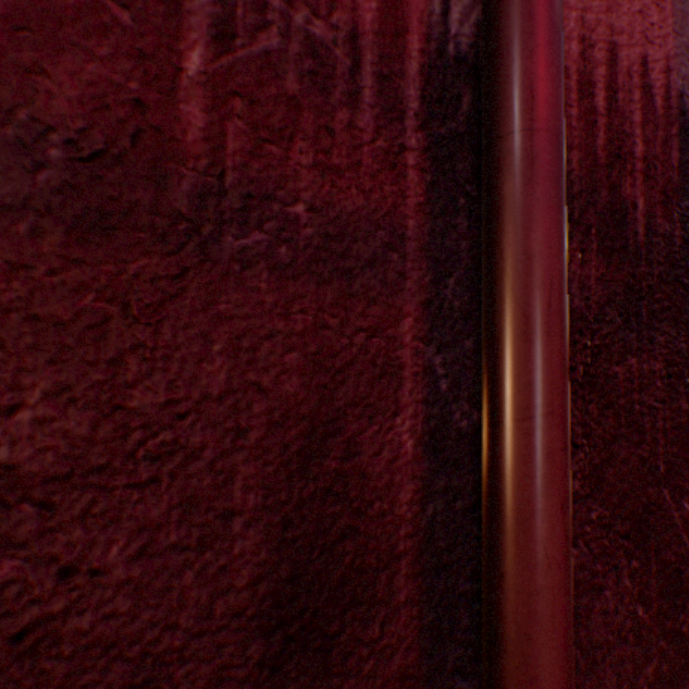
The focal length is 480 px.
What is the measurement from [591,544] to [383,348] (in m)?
0.91

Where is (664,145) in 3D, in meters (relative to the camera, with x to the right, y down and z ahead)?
(1.16, -0.72, 1.59)

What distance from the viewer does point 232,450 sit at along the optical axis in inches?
39.9

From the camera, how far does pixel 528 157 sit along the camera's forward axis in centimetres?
99

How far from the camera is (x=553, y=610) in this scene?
990 millimetres

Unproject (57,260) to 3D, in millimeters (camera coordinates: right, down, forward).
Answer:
(-508, -154, 887)

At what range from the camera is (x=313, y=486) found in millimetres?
1080

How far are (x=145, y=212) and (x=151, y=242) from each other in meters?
0.06

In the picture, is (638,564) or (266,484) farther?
(638,564)

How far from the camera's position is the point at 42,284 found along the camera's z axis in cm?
88

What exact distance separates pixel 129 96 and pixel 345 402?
0.77m

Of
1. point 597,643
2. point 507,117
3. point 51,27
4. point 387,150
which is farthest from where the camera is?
point 597,643

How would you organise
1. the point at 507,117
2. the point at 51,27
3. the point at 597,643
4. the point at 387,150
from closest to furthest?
the point at 51,27, the point at 507,117, the point at 387,150, the point at 597,643

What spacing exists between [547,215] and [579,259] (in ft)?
1.68

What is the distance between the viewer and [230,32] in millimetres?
995

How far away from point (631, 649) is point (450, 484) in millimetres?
882

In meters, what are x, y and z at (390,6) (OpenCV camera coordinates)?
(0.12, -0.87, 1.15)

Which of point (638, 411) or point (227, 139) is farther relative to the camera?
point (638, 411)

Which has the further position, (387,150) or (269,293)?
(387,150)

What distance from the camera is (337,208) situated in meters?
1.09

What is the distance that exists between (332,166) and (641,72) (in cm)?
130

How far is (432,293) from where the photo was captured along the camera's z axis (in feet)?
3.94

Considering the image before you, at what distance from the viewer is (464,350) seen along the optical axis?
124cm
